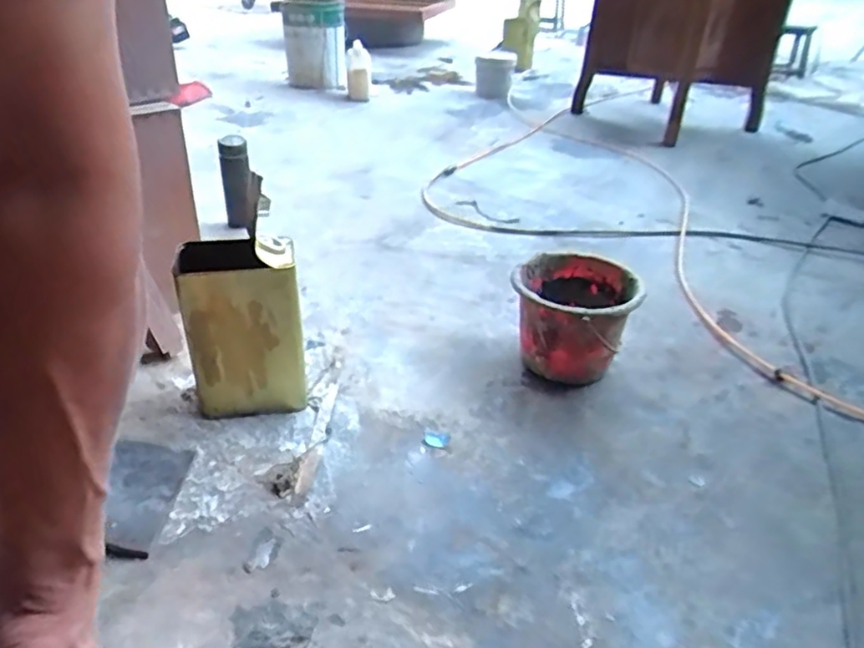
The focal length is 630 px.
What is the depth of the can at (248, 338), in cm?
95.3
